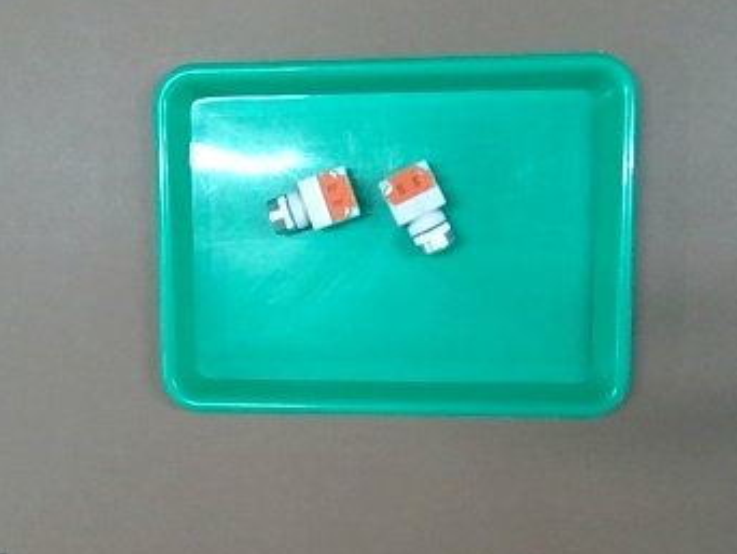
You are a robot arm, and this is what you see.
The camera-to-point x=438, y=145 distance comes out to 61.4 centimeters.
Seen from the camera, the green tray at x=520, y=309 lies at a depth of 62.1 centimeters.
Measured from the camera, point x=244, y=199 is 62.1 centimeters away.
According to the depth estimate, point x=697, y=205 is 61.3 centimeters from the camera.
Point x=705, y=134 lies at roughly 60.9 centimeters from the camera.
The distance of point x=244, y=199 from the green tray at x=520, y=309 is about 21.9 centimeters.
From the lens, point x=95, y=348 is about 63.3 centimeters away.
